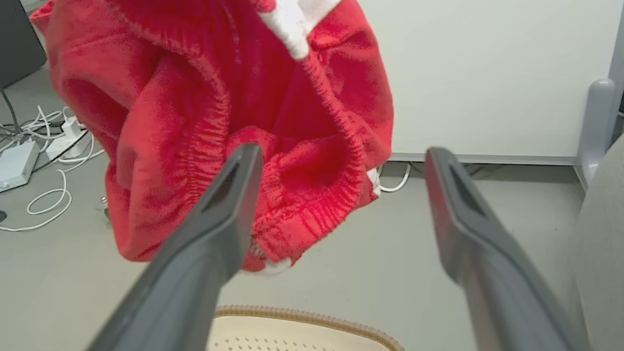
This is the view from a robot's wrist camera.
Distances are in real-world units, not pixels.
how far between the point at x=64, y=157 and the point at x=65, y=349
The point at x=64, y=157 and the point at x=65, y=349 sit about 69.7 cm from each other.

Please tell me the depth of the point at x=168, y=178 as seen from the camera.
The point at x=168, y=178 is at a depth of 13.5 cm.

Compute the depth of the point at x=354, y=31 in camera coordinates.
The depth of the point at x=354, y=31 is 14.2 cm.

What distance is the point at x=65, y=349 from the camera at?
From the viewpoint of this photo, the point at x=65, y=349 is 71.6 cm away.

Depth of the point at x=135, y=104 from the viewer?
The estimated depth of the point at x=135, y=104 from the camera is 13.2 cm.

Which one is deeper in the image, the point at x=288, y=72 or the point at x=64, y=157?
Seen from the camera, of the point at x=64, y=157 and the point at x=288, y=72 the further one is the point at x=64, y=157.

